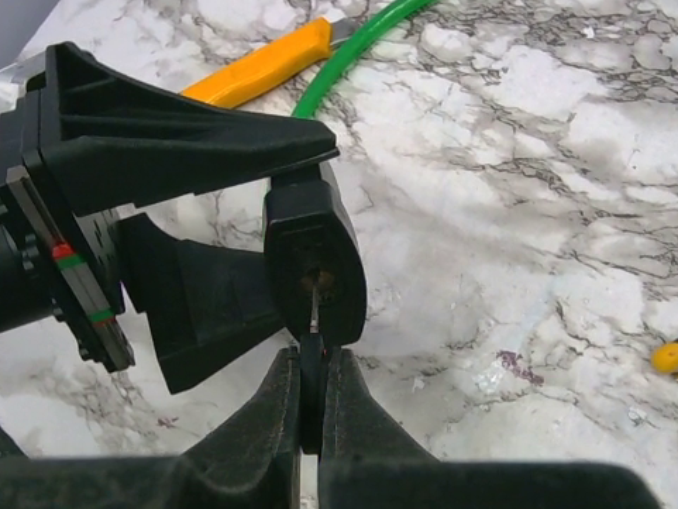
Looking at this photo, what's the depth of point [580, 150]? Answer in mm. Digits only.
298
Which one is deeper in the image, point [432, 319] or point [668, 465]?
point [432, 319]
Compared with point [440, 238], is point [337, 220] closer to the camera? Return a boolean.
True
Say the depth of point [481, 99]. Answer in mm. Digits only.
331
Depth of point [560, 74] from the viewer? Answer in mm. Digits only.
319
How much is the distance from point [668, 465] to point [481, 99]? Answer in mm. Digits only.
217
